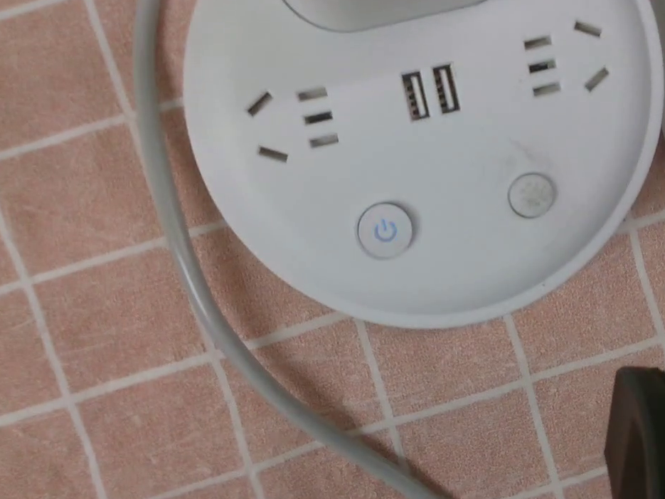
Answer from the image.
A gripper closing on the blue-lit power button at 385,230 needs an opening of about 1.5 cm.
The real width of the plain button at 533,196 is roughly 1.4 cm.
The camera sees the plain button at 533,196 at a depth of 18.1 cm.
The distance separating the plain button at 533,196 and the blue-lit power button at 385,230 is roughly 4.3 cm.
